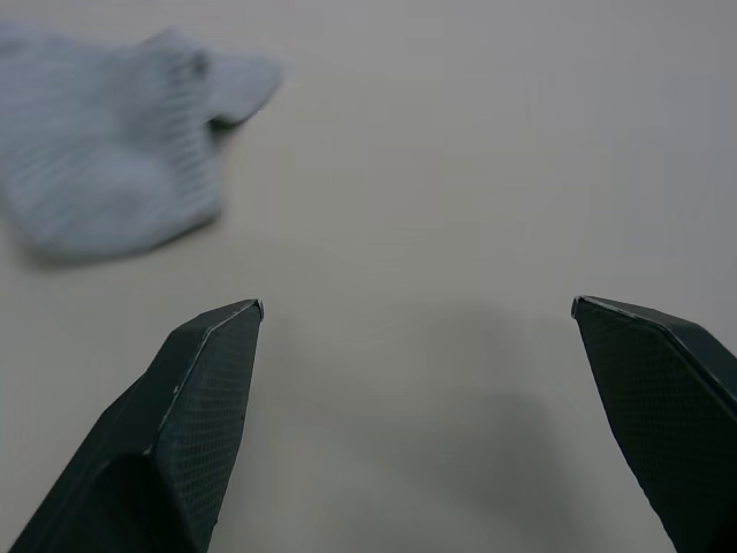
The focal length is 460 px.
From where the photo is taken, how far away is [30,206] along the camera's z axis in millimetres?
151

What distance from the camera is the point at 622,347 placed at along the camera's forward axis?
0.08m

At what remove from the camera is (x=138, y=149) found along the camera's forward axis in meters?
0.16

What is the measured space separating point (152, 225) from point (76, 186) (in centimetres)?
3.3

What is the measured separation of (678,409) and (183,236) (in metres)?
0.14

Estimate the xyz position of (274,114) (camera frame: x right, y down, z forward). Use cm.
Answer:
(-4.0, -6.8, 19.2)

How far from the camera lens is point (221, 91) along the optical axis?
18.0cm

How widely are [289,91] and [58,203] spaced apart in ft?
0.34

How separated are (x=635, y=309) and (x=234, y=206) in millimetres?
124

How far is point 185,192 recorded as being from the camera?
6.07 inches

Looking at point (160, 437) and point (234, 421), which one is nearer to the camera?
point (160, 437)

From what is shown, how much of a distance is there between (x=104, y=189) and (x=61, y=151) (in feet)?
0.08

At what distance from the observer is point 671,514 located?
0.07 metres

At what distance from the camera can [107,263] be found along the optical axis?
141mm

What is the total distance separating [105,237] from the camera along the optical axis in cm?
14.5

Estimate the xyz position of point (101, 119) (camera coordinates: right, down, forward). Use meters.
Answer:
(-0.100, -0.059, 0.168)

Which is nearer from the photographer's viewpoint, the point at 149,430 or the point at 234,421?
the point at 149,430

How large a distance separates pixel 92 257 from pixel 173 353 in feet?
0.32

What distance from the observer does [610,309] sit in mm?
85

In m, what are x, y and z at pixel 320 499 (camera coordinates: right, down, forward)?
(-0.009, 0.044, 0.088)
